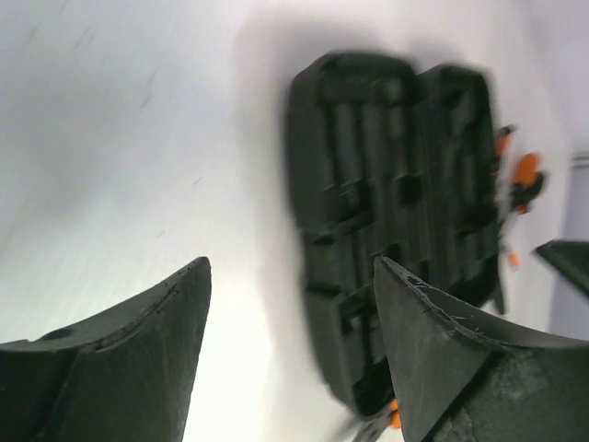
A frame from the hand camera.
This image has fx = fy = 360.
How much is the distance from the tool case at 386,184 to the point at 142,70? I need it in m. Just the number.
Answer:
0.18
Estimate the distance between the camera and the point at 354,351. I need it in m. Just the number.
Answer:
0.25
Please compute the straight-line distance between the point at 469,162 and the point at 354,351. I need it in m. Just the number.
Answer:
0.25
